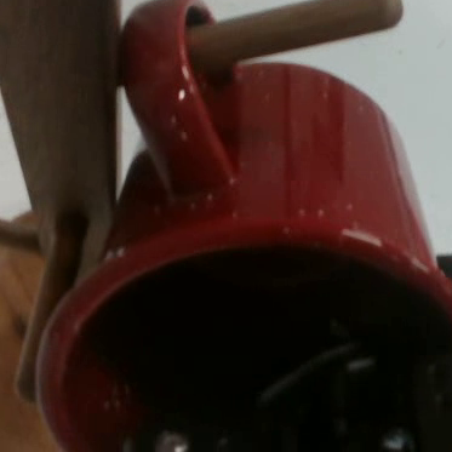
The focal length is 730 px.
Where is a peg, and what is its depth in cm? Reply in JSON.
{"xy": [297, 22], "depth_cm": 15.1}
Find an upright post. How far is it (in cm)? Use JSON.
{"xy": [45, 27], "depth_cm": 13.3}
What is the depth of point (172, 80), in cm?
14.8
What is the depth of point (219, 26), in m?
0.156
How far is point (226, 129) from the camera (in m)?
0.172
